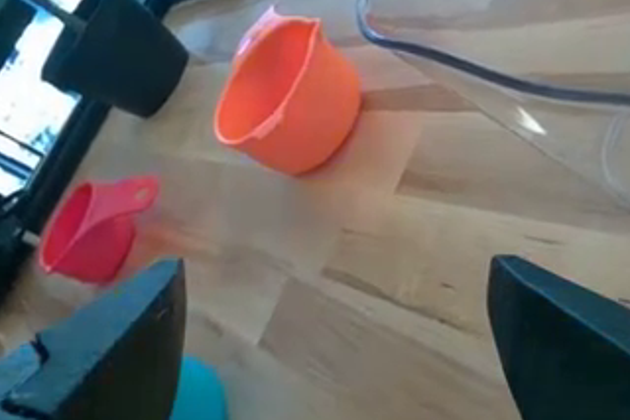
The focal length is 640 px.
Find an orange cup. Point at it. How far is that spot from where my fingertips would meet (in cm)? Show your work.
Where the fingertips would meet: pixel (344, 282), depth ≈ 10.9 cm
Orange cup: pixel (286, 113), depth ≈ 31.1 cm
Forward = object depth - fingertip depth = 31.1 - 10.9 = 20.2 cm
Right of the fingertips ≈ -0.9 cm
Down from the fingertips ≈ -4.8 cm
Straight-line distance = √(forward² + right² + down²) = √(20.2² + (-0.9)² + (-4.8)²) = 20.8 cm
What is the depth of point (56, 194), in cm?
73.2
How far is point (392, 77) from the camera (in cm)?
34.1
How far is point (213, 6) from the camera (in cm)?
64.0
